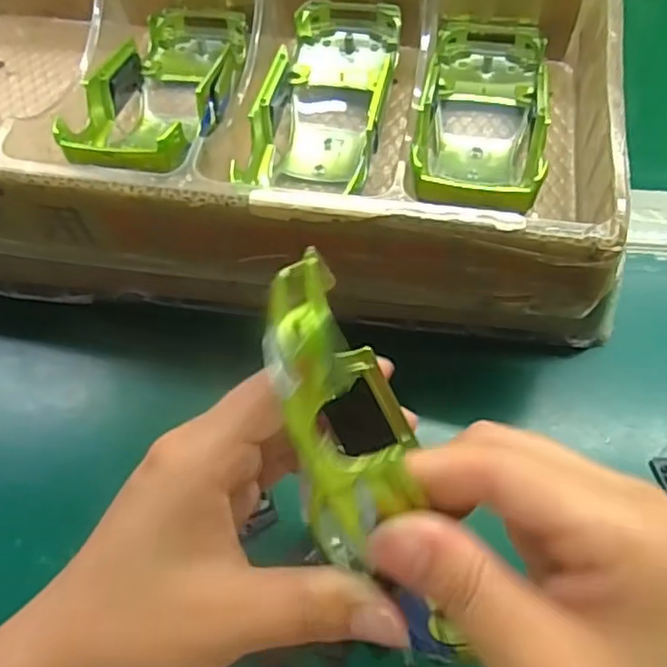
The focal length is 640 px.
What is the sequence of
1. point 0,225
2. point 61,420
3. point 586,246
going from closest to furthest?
point 586,246 → point 0,225 → point 61,420

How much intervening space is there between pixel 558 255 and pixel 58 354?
25.0cm

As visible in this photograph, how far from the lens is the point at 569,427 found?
29.8cm

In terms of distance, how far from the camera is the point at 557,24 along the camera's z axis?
0.310 meters

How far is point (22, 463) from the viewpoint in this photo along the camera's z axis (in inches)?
12.09

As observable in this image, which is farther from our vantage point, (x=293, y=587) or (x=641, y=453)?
(x=641, y=453)

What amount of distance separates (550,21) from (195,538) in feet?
0.937

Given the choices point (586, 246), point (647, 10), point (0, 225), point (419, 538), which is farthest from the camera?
point (647, 10)

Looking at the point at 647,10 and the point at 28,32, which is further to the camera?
the point at 647,10

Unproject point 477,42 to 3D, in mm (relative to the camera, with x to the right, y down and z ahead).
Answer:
(74, -149, 321)

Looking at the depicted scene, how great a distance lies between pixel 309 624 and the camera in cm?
16.9

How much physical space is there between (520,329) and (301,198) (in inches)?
5.30

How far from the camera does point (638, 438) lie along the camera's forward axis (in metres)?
0.292

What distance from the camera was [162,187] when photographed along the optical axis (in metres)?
0.249

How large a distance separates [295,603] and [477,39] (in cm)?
27.9

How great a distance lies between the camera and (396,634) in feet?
0.535

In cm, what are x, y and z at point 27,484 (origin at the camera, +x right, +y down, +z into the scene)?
(-14.2, 7.0, 30.6)

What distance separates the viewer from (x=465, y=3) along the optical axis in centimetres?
30.4

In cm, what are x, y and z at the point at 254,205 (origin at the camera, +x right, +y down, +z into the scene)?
(-2.9, -4.7, 23.7)

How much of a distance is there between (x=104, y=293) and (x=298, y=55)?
0.155 metres

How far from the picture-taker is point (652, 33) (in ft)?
1.388

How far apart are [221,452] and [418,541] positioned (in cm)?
6.0

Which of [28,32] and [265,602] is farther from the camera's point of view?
[28,32]
